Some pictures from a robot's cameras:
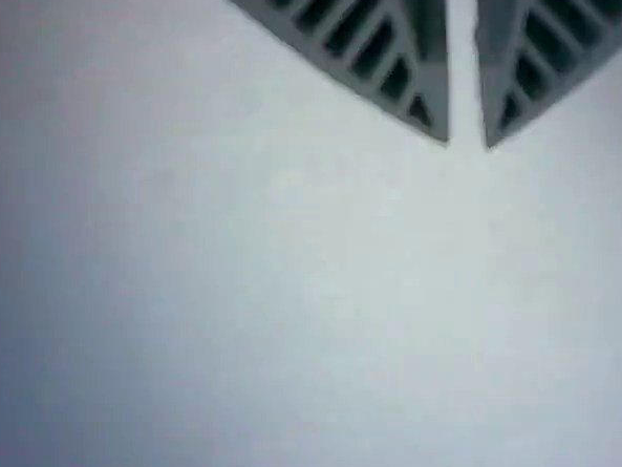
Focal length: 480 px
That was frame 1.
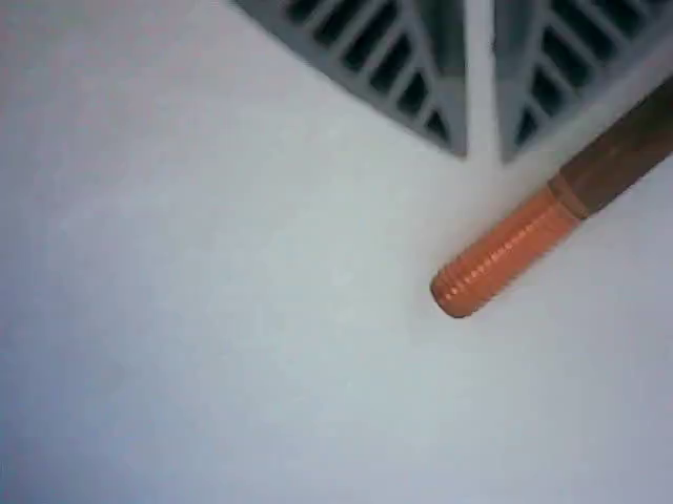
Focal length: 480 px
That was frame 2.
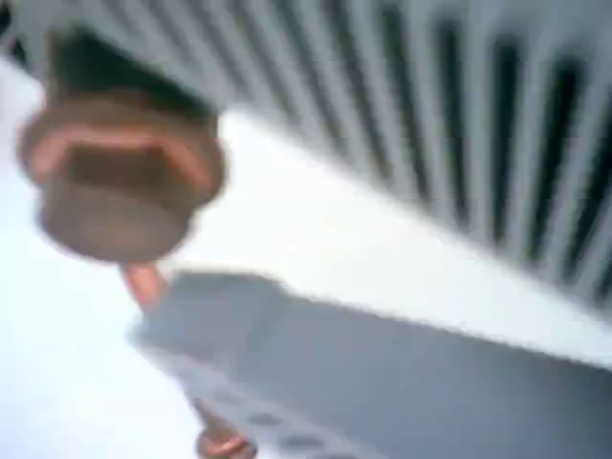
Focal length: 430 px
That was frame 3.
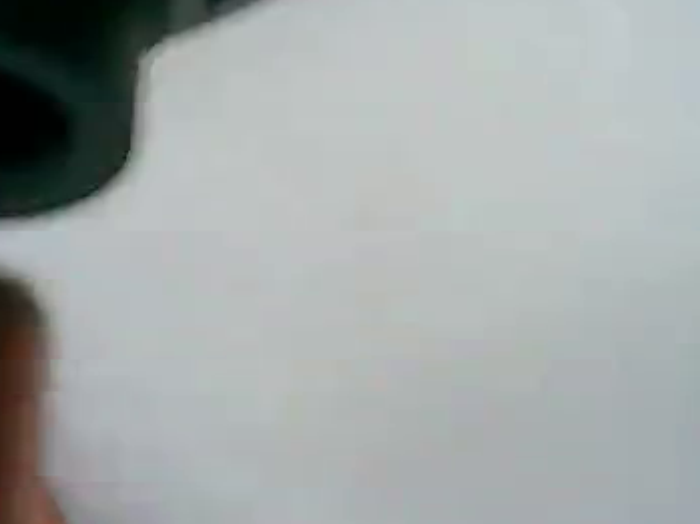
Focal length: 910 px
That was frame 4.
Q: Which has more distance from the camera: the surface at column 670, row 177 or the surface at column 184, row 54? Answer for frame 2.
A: the surface at column 184, row 54
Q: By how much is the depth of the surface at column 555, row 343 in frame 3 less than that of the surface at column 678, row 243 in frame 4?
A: 5 centimetres
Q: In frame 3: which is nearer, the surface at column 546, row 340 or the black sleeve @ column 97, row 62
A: the black sleeve @ column 97, row 62
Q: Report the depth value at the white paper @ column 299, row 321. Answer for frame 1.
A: around 19 centimetres
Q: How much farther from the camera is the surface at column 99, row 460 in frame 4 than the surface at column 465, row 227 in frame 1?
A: 4 centimetres
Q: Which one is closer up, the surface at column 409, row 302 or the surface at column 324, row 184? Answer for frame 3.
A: the surface at column 409, row 302
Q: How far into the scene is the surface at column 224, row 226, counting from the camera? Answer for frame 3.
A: around 30 centimetres
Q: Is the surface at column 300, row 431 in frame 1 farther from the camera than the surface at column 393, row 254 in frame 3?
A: nope
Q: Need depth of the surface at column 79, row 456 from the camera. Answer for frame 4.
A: around 24 centimetres
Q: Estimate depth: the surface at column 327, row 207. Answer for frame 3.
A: around 32 centimetres
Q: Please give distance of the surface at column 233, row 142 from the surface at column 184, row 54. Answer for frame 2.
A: around 5 centimetres
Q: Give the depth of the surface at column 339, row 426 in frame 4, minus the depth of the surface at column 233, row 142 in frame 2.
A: 6 centimetres
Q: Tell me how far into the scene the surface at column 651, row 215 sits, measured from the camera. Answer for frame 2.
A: around 18 centimetres
